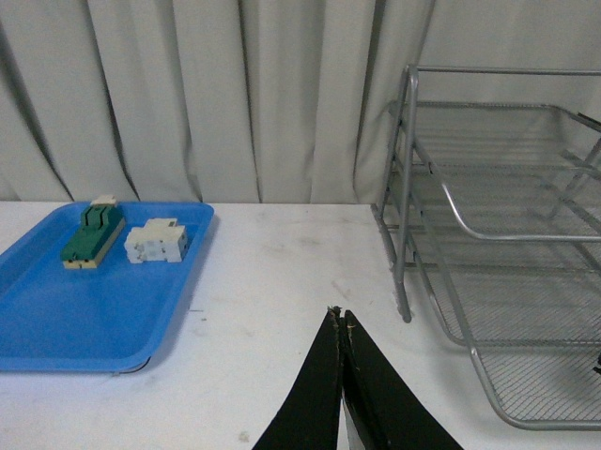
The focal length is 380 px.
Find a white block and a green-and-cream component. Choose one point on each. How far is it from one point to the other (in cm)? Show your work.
White block: at (157, 240), depth ≈ 53.0 cm
Green-and-cream component: at (92, 237), depth ≈ 55.1 cm
Offset in the image plane ≈ 10.5 cm
Depth offset = 55.1 - 53.0 = 2.1 cm
Total distance = √(offset in the image plane² + depth offset²) = √(10.5² + 2.1²) = 10.7 cm
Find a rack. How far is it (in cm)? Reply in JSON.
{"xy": [488, 235], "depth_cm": 32.7}
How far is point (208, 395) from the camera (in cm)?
36.5
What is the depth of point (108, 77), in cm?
54.7
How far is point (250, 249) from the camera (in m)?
0.581
